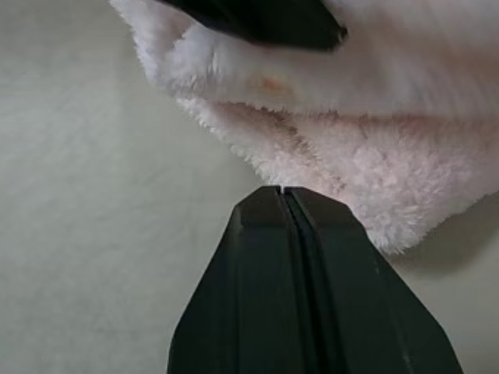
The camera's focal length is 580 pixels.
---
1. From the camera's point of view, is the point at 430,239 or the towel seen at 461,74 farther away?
point at 430,239
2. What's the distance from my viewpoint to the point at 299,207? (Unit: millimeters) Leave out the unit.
84
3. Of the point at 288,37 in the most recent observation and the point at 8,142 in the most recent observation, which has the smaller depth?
point at 288,37 in the most recent observation
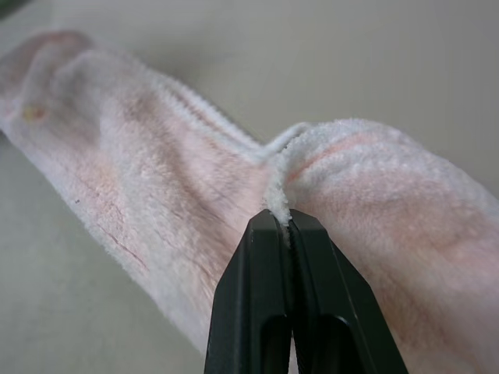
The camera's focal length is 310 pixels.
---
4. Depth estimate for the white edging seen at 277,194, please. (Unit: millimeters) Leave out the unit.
89
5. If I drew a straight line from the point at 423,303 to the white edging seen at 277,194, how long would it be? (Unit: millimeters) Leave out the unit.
53
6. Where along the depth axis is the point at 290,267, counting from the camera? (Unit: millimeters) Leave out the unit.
72
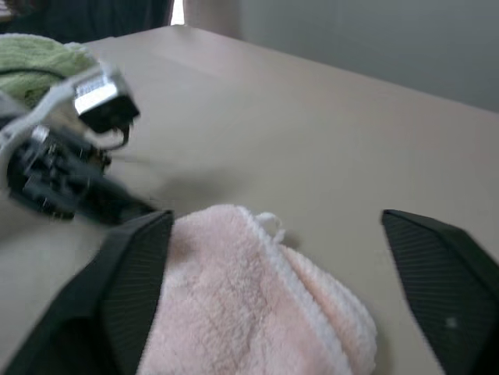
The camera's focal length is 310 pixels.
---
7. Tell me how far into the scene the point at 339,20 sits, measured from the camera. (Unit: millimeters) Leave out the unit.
838
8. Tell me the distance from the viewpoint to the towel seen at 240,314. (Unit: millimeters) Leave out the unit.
176
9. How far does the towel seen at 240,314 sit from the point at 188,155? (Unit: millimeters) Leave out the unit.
216
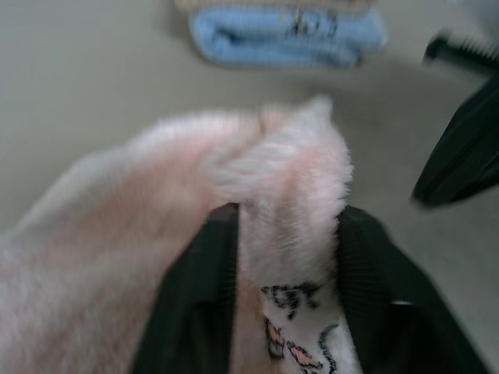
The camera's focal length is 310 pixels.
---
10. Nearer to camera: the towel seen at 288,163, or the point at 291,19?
towel seen at 288,163
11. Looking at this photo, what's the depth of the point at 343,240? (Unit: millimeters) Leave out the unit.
79
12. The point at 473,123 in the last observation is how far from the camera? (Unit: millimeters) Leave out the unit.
99
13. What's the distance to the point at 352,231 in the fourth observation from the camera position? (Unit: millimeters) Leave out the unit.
75
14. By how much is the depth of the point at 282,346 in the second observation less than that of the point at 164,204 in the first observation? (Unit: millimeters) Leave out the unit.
117
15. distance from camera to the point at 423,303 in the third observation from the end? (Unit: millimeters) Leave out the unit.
88
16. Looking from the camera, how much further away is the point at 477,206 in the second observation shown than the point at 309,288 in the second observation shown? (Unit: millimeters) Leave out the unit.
29
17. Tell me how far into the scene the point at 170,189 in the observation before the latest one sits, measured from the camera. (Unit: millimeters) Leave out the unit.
302
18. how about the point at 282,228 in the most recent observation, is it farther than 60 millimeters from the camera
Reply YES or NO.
YES
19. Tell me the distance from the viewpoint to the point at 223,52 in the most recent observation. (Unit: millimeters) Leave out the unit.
269
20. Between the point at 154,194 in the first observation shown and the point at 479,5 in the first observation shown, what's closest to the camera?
point at 479,5 in the first observation shown
